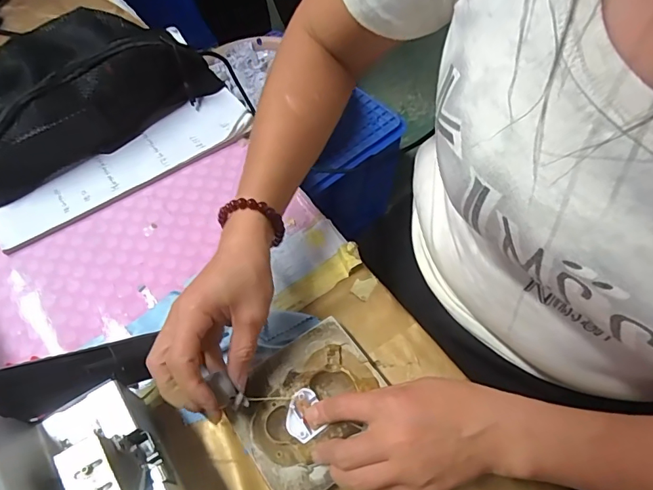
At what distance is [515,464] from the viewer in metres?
0.282

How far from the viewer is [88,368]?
30.5 cm

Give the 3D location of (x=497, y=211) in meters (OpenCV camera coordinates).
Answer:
(0.082, -0.016, 0.234)

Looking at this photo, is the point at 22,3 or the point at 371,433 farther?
the point at 22,3

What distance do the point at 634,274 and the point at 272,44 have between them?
1.029 m

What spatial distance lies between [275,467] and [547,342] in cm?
20.6

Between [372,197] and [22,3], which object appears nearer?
[22,3]

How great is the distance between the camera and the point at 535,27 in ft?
0.677

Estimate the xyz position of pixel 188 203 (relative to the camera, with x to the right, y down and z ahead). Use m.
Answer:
(-0.145, -0.043, 0.468)

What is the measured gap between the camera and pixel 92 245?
0.442 m

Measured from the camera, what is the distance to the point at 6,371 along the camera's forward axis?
0.911 ft

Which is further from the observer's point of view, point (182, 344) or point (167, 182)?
point (167, 182)

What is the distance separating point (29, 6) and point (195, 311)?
674 millimetres

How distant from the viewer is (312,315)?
406mm

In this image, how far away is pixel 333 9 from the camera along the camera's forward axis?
0.355 m

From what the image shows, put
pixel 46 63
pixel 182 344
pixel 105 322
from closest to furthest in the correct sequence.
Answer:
pixel 182 344
pixel 105 322
pixel 46 63

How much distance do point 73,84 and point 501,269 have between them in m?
0.434

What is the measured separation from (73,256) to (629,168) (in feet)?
1.462

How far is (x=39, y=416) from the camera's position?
27.8 centimetres

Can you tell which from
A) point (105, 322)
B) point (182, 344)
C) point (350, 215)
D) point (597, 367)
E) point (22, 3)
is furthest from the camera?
point (350, 215)

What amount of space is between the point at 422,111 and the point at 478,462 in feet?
5.054

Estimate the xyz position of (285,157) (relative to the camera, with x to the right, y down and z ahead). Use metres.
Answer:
(-0.033, -0.067, 0.357)

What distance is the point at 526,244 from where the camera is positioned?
23.4 centimetres
